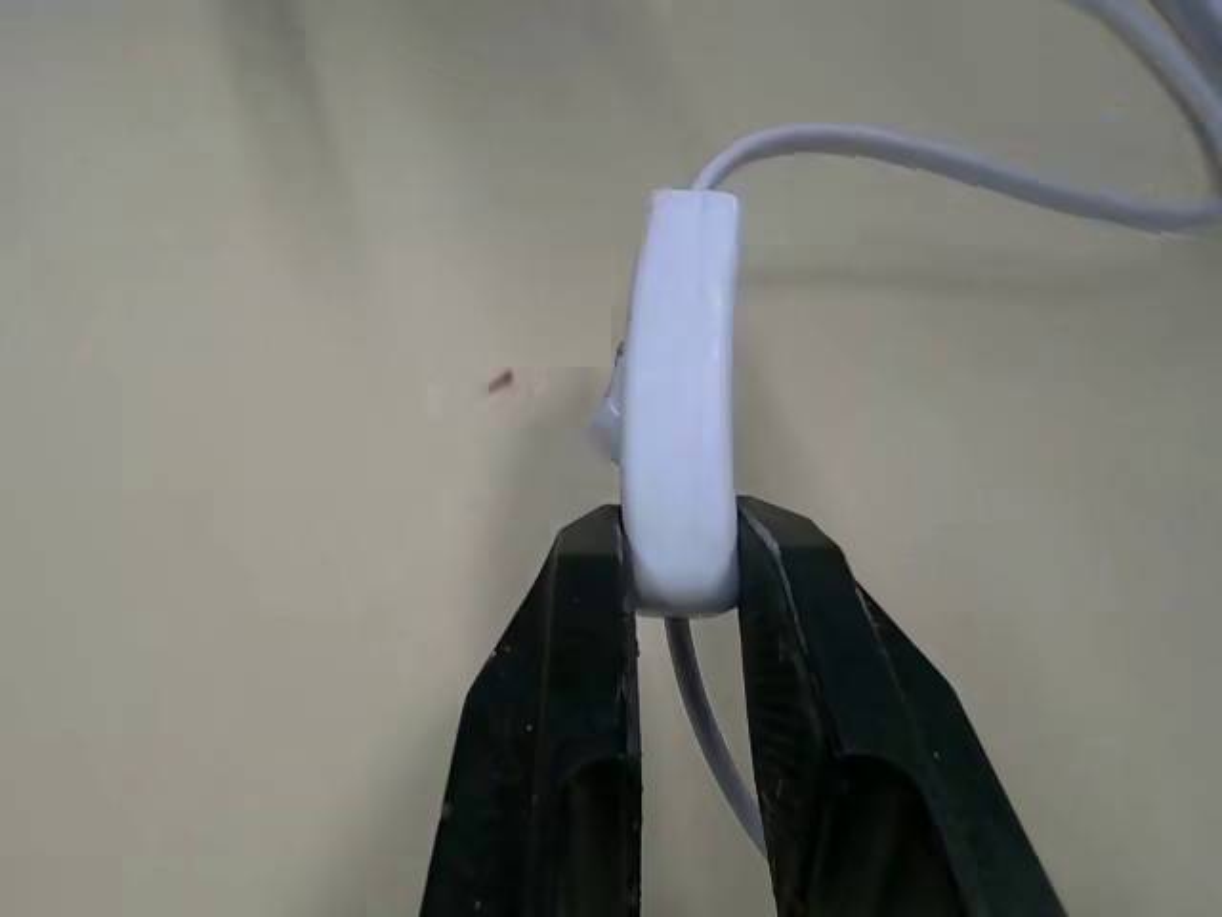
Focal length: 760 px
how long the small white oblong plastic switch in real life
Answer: 54 millimetres
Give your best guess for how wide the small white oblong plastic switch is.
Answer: 13 millimetres
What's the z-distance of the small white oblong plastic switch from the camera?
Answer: 89 millimetres
